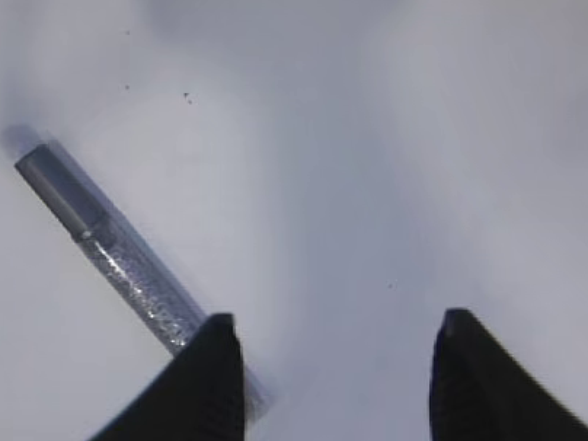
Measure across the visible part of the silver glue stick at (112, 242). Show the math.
Physical size ≈ 1.5 cm
Edge pixels: (92, 262), (125, 231)
Size in pixels = √((125 - 92)² + (262 - 231)²) = 45 px
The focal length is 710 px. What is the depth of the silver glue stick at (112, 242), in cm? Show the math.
Distance from the camera = focal length · physical size / size in pixels = 710 · 1.5 / 45 = 23.7 cm
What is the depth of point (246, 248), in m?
0.261
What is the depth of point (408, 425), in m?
0.297
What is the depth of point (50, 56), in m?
0.230
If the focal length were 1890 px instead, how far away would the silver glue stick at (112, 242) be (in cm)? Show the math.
Distance from the camera = focal length · physical size / size in pixels = 1890 · 1.5 / 45 = 63.0 cm
